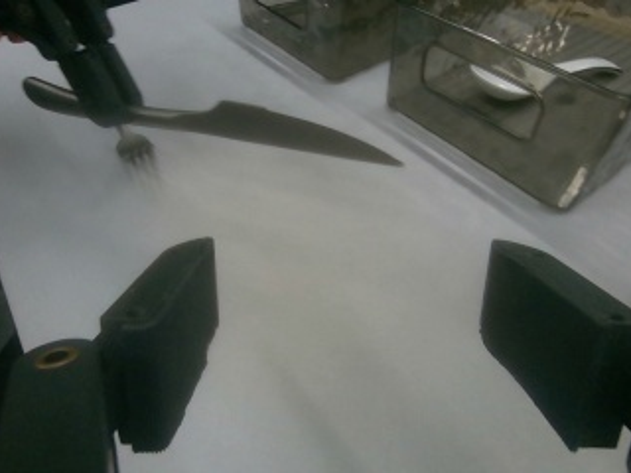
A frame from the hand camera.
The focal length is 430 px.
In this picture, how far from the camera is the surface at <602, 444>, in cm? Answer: ~7.3 centimeters
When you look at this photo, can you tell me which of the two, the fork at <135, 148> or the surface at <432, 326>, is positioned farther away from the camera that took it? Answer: The fork at <135, 148>
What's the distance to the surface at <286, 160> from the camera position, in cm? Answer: ~28.7 centimeters
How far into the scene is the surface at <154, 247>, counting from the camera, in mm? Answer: ~242 millimeters
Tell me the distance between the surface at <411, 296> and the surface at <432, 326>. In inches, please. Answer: ~0.7 inches
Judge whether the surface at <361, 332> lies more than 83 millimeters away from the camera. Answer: Yes
